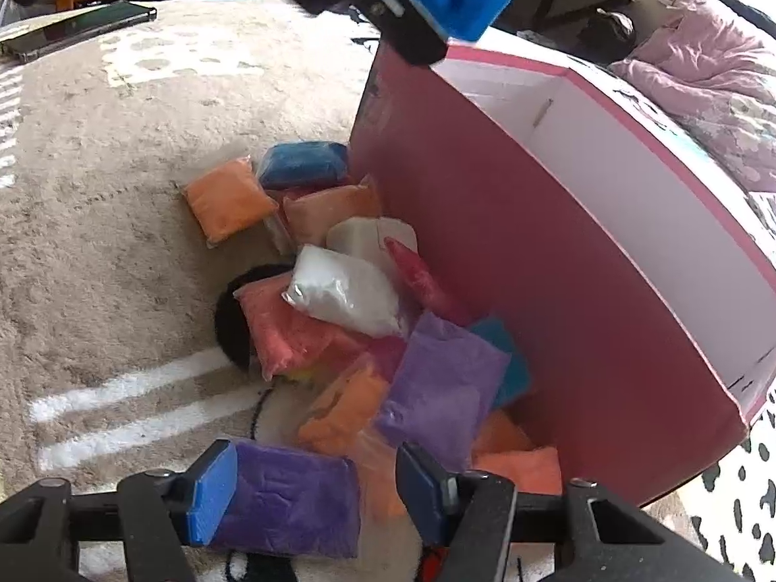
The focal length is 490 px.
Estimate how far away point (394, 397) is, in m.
0.187
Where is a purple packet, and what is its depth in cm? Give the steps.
Pixel: (449, 376)
Edge pixels: (396, 372), (488, 413)
Size in the image = √((488 − 396)² + (413 − 372)²) = 101 px
Actual size ≈ 4.1 cm
Distance = focal length × actual size / size in the image = 490 × 4.1 / 101 = 19.9 cm
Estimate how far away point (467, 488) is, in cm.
10.0
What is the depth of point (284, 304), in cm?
21.7
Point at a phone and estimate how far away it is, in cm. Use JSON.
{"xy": [123, 13], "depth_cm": 42.1}
